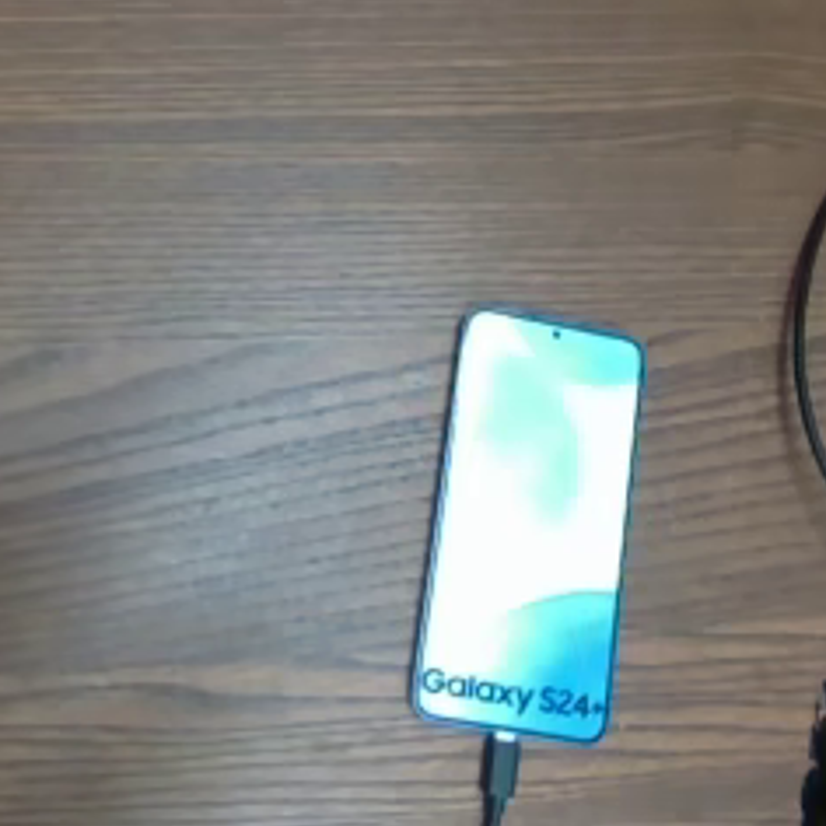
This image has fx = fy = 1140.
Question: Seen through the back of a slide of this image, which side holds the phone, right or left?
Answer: Left.

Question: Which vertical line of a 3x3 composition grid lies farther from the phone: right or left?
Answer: Left.

